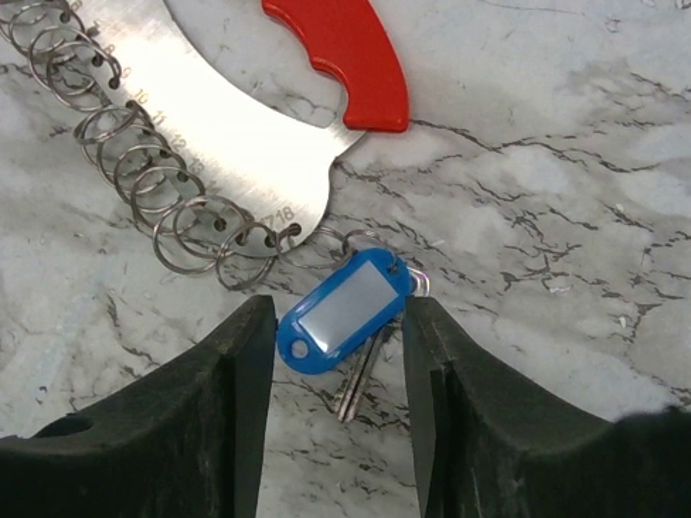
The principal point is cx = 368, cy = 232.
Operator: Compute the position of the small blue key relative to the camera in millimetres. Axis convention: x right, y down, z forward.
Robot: (-5, 22, 188)
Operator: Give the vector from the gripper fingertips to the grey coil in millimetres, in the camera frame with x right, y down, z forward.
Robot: (-48, -20, 51)
